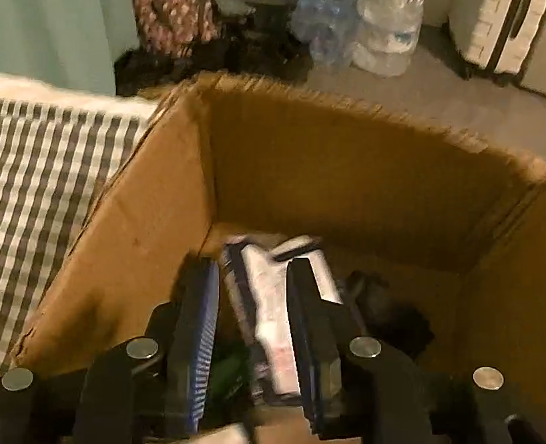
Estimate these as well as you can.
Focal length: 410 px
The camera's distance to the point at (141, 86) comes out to 117 cm.
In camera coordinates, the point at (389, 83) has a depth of 137 cm.
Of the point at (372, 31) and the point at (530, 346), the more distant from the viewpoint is the point at (372, 31).
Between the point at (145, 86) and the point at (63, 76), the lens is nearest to the point at (63, 76).
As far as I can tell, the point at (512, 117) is 135 cm from the camera.
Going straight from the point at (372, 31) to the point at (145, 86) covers 78 cm.
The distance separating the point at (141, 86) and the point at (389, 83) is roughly 85 cm.
